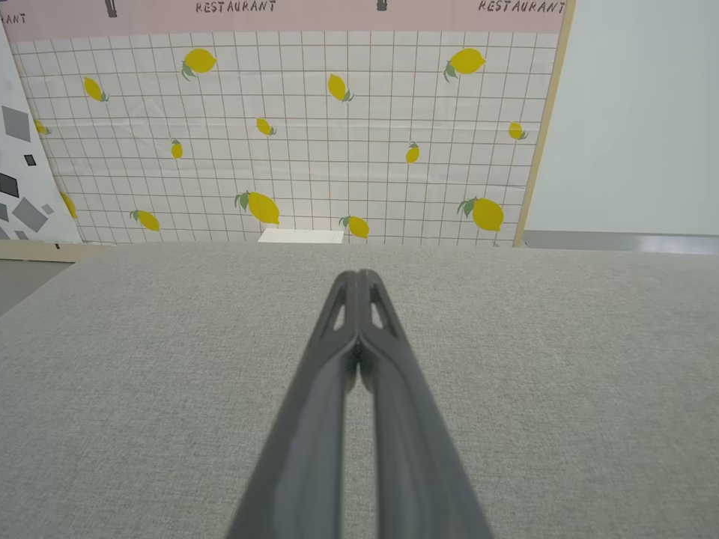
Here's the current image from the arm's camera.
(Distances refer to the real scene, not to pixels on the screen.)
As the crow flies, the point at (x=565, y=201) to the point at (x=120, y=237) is 134 centimeters.
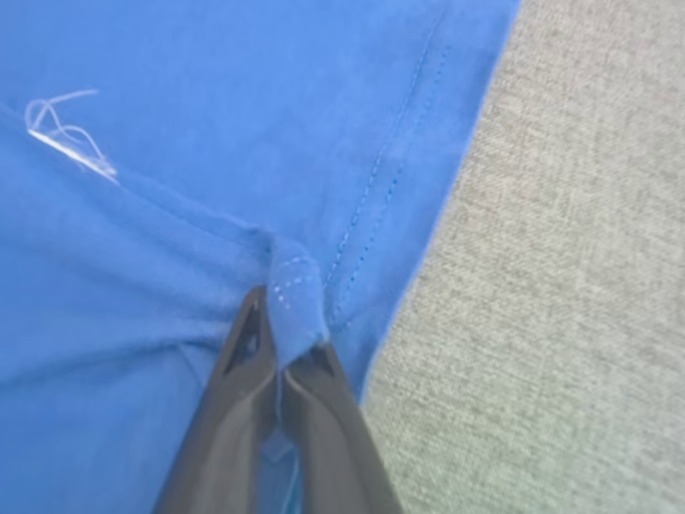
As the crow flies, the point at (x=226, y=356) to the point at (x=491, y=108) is 9 centimeters.
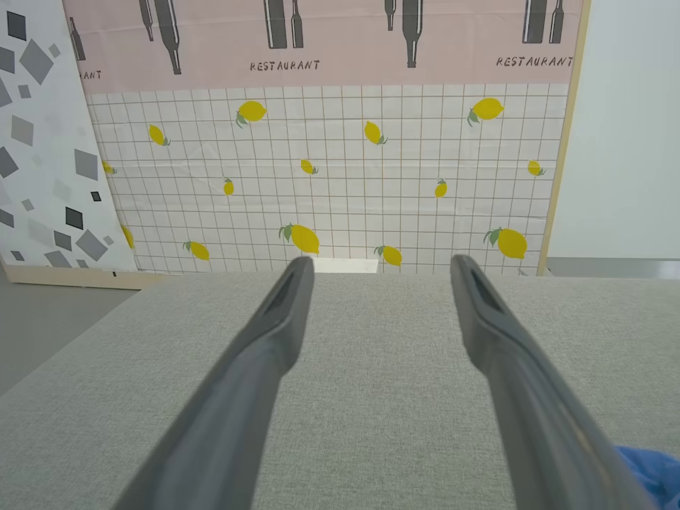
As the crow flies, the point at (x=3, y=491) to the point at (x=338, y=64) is 89 centimeters.
